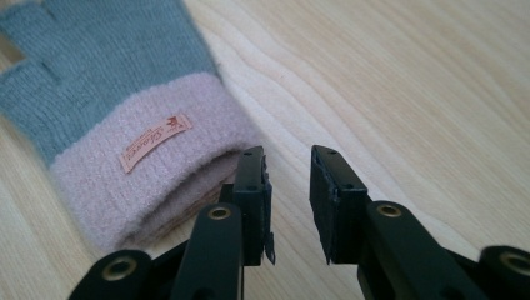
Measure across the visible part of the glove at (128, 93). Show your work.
True span ≈ 10.5 cm
Endpoints: (38, 151), (205, 45)
Span in pixels = √((205 - 38)² + (151 - 45)²) = 198 px
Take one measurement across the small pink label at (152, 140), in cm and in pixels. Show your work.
True span ≈ 3.1 cm
Endpoints: (121, 163), (185, 117)
Span in pixels = √((185 - 121)² + (163 - 117)²) = 79 px
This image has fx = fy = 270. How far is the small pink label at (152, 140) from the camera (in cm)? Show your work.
Distance from the camera = focal length × true span / span in pixels = 270 × 3.1 / 79 = 10.6 cm
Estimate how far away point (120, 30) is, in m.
0.16
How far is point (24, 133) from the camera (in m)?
0.13
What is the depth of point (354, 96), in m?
0.17
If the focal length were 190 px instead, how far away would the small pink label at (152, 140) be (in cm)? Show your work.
Distance from the camera = focal length × true span / span in pixels = 190 × 3.1 / 79 = 7.5 cm
